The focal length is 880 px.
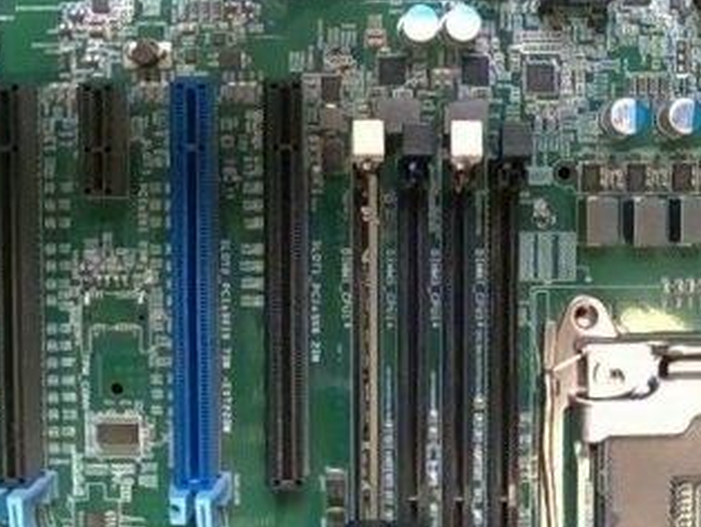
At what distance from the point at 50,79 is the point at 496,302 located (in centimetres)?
11.4

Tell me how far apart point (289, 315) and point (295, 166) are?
0.034m

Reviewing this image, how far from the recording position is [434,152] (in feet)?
0.654

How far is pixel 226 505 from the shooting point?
0.206m

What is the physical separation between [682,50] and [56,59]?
143 millimetres

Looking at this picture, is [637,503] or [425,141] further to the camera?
[637,503]

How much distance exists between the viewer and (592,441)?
0.201 meters

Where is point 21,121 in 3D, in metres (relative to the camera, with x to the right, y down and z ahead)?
(-0.074, -0.032, 0.194)

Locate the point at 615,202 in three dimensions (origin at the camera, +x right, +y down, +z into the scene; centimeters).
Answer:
(5.9, -1.4, 19.7)

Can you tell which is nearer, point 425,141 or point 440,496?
point 425,141

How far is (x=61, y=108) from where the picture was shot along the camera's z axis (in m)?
0.199

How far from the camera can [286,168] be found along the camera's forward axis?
197mm

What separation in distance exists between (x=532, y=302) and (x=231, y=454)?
0.078 m

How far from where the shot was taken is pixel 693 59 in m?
0.199

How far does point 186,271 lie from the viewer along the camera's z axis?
19.6cm

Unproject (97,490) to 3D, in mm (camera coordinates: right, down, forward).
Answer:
(-59, 53, 205)

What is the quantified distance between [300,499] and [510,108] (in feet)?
0.335

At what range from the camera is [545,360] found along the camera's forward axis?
20.3 cm

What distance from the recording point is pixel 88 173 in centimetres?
19.5

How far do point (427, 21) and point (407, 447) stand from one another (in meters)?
0.096
